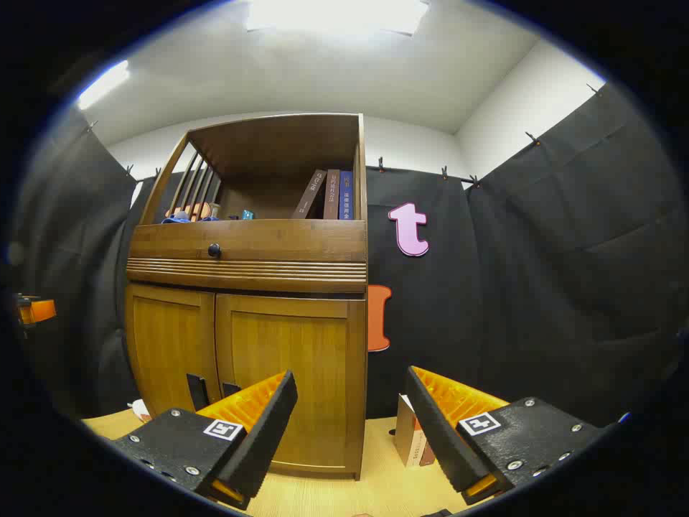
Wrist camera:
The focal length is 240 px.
the point at (481, 298) camera depth: 1.010 m
distance between the point at (438, 288) and the point at (481, 298): 0.259 m
the point at (486, 383) distance to camera: 0.815 m
